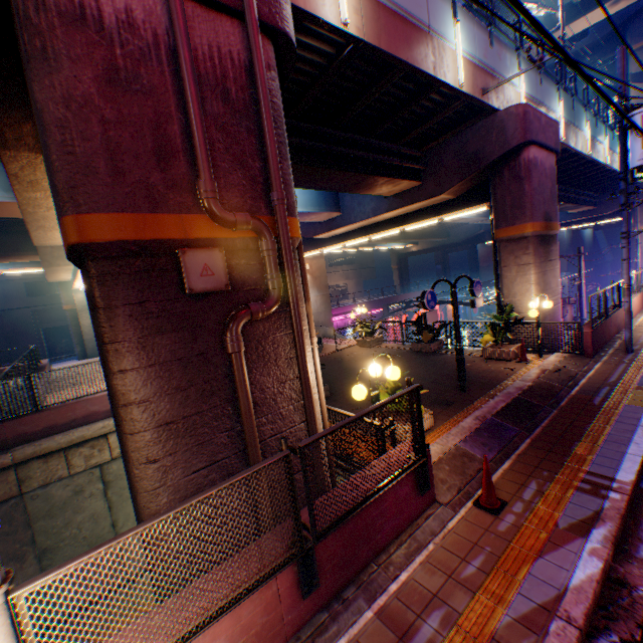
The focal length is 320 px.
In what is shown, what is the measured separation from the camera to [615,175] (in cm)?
2717

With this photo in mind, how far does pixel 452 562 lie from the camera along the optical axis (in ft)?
14.3

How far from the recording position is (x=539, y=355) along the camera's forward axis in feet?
38.2

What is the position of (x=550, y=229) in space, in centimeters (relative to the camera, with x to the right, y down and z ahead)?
(940, -378, 1322)

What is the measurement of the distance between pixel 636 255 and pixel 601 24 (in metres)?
23.1

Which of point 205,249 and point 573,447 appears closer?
point 205,249

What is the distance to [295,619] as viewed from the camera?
3.68 m

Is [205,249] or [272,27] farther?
[272,27]

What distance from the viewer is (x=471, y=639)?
341 cm

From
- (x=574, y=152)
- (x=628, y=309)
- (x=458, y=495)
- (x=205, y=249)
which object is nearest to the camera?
(x=205, y=249)

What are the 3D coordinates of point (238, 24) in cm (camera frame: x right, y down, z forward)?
(-122, -438, 474)

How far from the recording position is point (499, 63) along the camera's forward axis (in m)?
11.8

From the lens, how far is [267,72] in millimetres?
5070

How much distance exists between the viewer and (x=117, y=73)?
3.79 meters

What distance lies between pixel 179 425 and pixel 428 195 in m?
14.1

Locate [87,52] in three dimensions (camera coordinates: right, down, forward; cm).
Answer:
(-263, -303, 362)

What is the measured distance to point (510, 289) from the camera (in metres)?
13.2

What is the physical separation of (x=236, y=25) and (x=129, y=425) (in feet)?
19.1

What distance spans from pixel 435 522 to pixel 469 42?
44.9 ft

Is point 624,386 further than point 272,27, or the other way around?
point 624,386

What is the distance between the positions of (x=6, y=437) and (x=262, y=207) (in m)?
11.4

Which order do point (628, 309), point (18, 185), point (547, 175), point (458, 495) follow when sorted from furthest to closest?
point (547, 175) > point (628, 309) > point (18, 185) > point (458, 495)

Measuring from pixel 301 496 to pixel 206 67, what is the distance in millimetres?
6755
